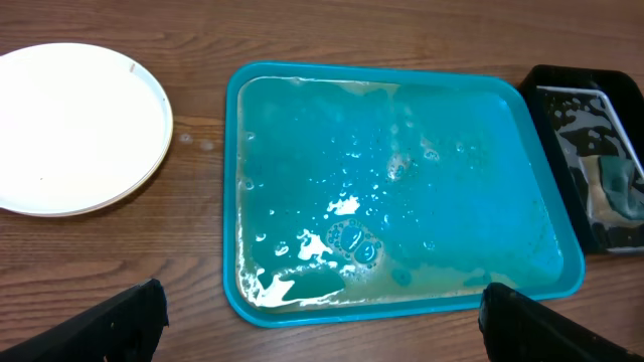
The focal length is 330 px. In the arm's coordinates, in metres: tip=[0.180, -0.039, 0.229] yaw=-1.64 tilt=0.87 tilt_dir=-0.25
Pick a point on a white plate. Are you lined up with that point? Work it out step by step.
White plate: pixel (86, 112)
Going straight down, the gripper lands at: (269, 312)
Error right in the image ≈ -0.207 m
Error up in the image ≈ 0.194 m
Image right, in the arm's axes = (cos(yaw), sin(yaw)) = (cos(-1.64), sin(-1.64)) = (-0.069, -0.998)
Image up, in the arm's axes = (-sin(yaw), cos(yaw)) = (0.998, -0.069)
Move = error right × image right + error up × image up = -0.207 × (-0.069, -0.998) + 0.194 × (0.998, -0.069) = (0.208, 0.193) m
Goal = tip + move = (0.180, -0.039) + (0.208, 0.193) = (0.388, 0.154) m
Length of the move = √(0.208² + 0.193²) = 0.284 m
Lined up (within 0.02 m)? 0.284 ≥ 0.02, so no
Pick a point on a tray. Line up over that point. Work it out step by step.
Tray: pixel (394, 209)
Going straight down, the gripper lands at: (269, 312)
Error right in the image ≈ 0.135 m
Error up in the image ≈ 0.112 m
Image right, in the arm's axes = (cos(yaw), sin(yaw)) = (cos(-1.64), sin(-1.64)) = (-0.069, -0.998)
Image up, in the arm's axes = (-sin(yaw), cos(yaw)) = (0.998, -0.069)
Move = error right × image right + error up × image up = 0.135 × (-0.069, -0.998) + 0.112 × (0.998, -0.069) = (0.102, -0.142) m
Goal = tip + move = (0.180, -0.039) + (0.102, -0.142) = (0.282, -0.181) m
Length of the move = √(0.102² + (-0.142)²) = 0.175 m
Lined up before moving (within 0.02 m)? 0.175 ≥ 0.02, so no
